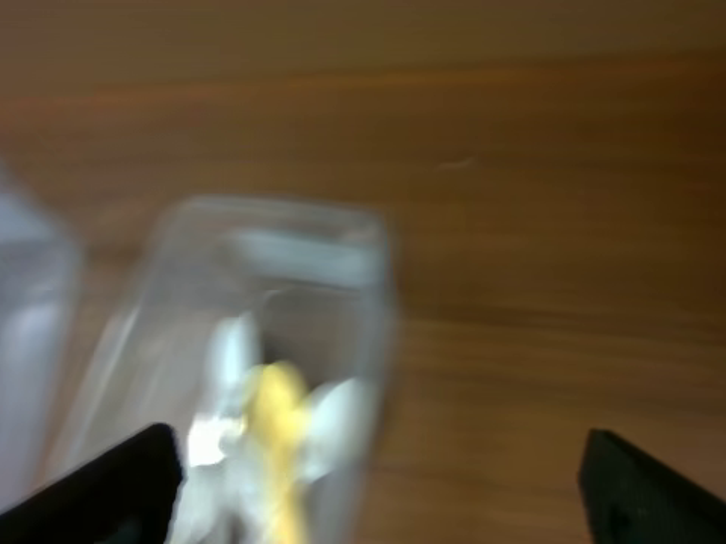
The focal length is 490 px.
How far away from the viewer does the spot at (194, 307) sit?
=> 0.373 m
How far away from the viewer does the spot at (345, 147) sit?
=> 0.407 m
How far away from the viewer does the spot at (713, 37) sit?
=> 0.360 m
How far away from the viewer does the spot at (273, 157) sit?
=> 0.418 m
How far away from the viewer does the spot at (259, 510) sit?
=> 0.297 m
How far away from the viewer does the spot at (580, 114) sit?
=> 0.373 m
